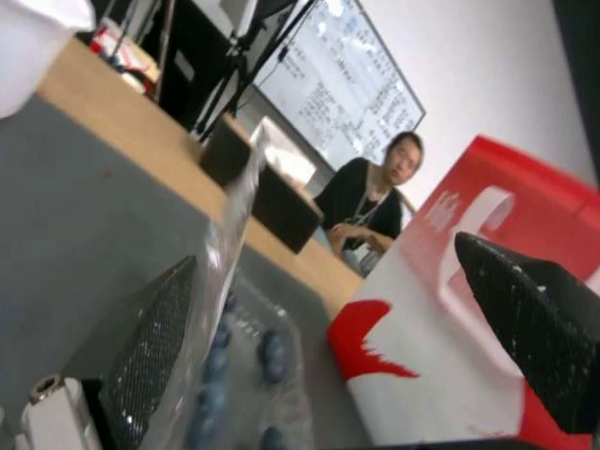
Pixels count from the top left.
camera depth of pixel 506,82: 303.8 cm.
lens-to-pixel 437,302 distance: 32.6 cm.
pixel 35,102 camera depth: 30.7 cm.
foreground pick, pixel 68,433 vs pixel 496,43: Pixel 68,433.
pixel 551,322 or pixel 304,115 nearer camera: Pixel 551,322.
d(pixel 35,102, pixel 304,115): 234.2 cm.
